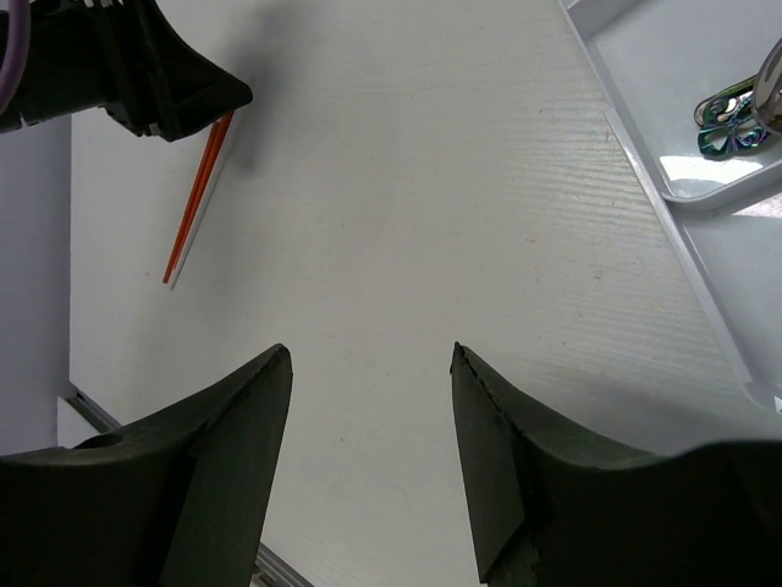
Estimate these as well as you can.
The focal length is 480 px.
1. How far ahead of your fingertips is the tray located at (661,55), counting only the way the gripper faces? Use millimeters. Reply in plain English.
The forward offset of the tray located at (661,55) from the gripper's fingertips along the gripper's pointing direction is 138 millimeters.
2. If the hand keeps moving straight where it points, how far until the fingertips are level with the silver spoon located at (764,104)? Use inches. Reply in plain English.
The forward distance from the fingertips along the gripper's pointing direction to the silver spoon located at (764,104) is 2.8 inches.
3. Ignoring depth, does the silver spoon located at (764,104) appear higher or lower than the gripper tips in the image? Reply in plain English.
In the image, the silver spoon located at (764,104) appears higher than the gripper tips.
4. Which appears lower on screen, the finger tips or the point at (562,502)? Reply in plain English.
The point at (562,502) is lower in the photo.
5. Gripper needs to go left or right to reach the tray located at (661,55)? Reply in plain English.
The tray located at (661,55) is positioned to the gripper's right.
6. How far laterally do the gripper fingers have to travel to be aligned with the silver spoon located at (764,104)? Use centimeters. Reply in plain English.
The arm's lateral step to align the jaws with the silver spoon located at (764,104) is 13.1 centimeters right.
